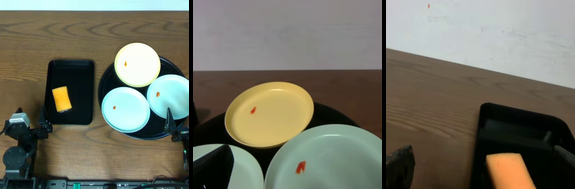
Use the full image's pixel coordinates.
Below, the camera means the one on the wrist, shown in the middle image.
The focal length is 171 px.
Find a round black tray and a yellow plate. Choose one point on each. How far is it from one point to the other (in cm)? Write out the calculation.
Round black tray: at (213, 126), depth ≈ 35.3 cm
Yellow plate: at (271, 113), depth ≈ 37.4 cm
Gap across the image ≈ 11.9 cm
Depth gap = 37.4 - 35.3 = 2.1 cm
Straight-line distance = sqrt(gap across the image^2 + depth gap^2) = sqrt(11.9^2 + 2.1^2) = 12.1 cm
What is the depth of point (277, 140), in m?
0.31
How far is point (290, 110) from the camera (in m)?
0.38
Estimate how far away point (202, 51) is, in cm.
61.0
